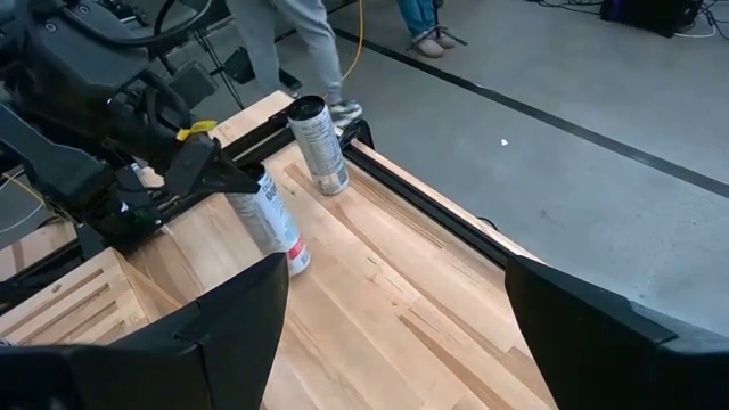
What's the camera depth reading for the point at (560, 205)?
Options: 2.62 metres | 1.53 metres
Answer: 1.53 metres
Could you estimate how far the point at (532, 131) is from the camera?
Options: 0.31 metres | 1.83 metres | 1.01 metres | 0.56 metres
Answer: 1.83 metres
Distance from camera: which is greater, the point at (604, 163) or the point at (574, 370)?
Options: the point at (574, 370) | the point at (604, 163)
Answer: the point at (604, 163)
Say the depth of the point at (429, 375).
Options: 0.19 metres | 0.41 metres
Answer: 0.41 metres
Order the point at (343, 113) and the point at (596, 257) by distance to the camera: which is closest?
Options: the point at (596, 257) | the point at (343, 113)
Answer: the point at (596, 257)
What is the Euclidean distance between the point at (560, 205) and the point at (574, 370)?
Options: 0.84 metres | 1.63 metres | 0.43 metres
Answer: 1.63 metres
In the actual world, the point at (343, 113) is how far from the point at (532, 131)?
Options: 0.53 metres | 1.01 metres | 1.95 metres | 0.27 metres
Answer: 1.01 metres
